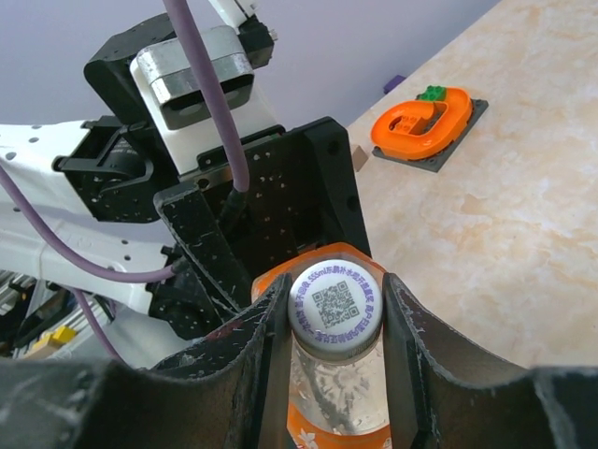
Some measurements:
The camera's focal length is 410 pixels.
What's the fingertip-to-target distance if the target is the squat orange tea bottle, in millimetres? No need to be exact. 50 mm.
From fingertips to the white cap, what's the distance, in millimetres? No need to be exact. 27 mm.
